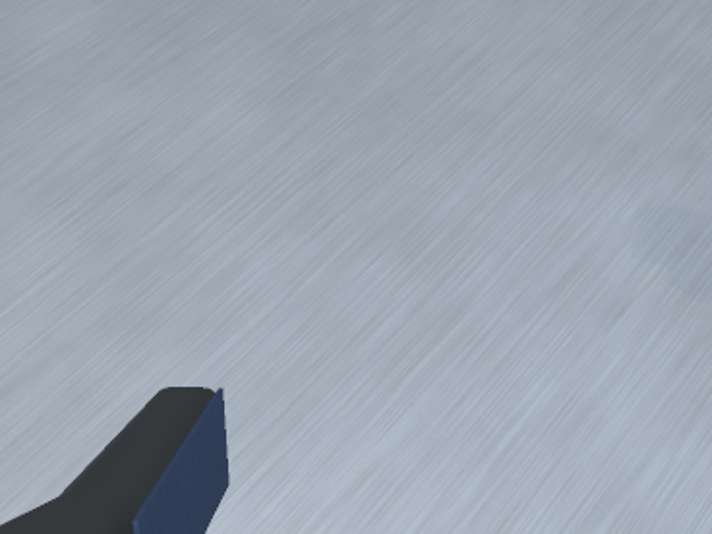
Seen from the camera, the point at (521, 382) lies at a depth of 27.8 cm.
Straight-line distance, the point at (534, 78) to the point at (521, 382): 14.0 cm.
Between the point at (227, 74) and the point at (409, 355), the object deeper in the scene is the point at (227, 74).
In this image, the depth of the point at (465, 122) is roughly 33.6 cm.
